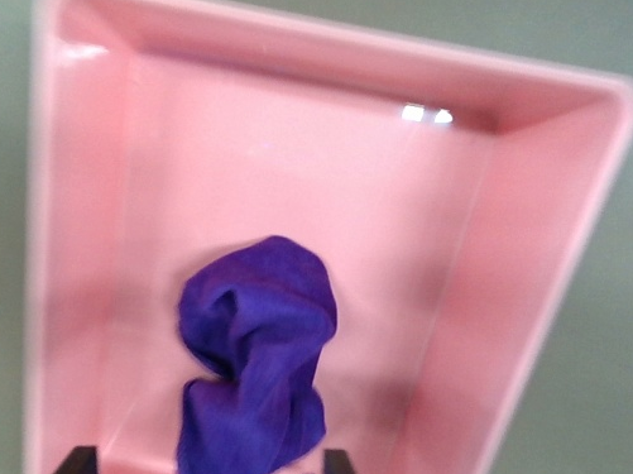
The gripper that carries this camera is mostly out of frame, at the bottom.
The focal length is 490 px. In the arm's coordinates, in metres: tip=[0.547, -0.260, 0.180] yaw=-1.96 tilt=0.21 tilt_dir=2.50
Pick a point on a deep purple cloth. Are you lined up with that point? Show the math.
Deep purple cloth: pixel (259, 307)
Spot straight below the gripper: (237, 320)
Error right in the image ≈ 0.013 m
Error up in the image ≈ 0.011 m
Image right, in the arm's axes = (cos(yaw), sin(yaw)) = (cos(-1.96), sin(-1.96)) = (-0.379, -0.925)
Image up, in the arm's axes = (-sin(yaw), cos(yaw)) = (0.925, -0.379)
Move = error right × image right + error up × image up = 0.013 × (-0.379, -0.925) + 0.011 × (0.925, -0.379) = (0.005, -0.016) m
Goal = tip + move = (0.547, -0.260) + (0.005, -0.016) = (0.552, -0.276) m
Distance to move = √(0.005² + (-0.016)²) = 0.017 m
Lined up (within 0.02 m)? 0.017 < 0.02, so yes
